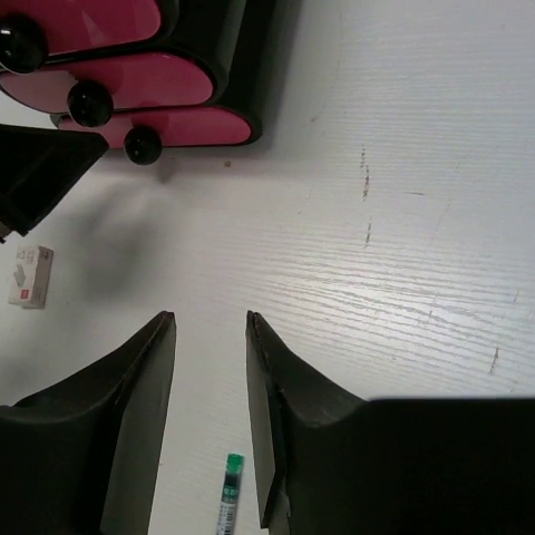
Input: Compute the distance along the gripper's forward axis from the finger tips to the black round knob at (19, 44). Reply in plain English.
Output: To be level with the black round knob at (19, 44), the gripper must still advance 17 cm.
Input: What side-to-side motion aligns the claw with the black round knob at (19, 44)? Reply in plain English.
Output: The lateral move that lines the hand up with the black round knob at (19, 44) is 11 cm to the left.
